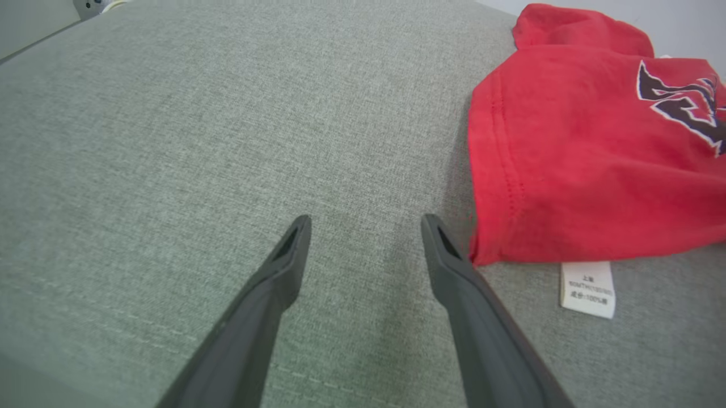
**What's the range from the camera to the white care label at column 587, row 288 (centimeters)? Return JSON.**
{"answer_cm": 11.8}

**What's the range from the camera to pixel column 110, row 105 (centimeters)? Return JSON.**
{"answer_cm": 13.3}

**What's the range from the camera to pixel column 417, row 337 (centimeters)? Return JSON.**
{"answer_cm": 10.6}

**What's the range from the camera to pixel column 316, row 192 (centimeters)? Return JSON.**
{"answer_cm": 12.4}

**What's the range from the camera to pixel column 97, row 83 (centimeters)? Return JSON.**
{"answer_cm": 14.0}

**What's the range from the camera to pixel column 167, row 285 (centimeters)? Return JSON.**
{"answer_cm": 10.3}

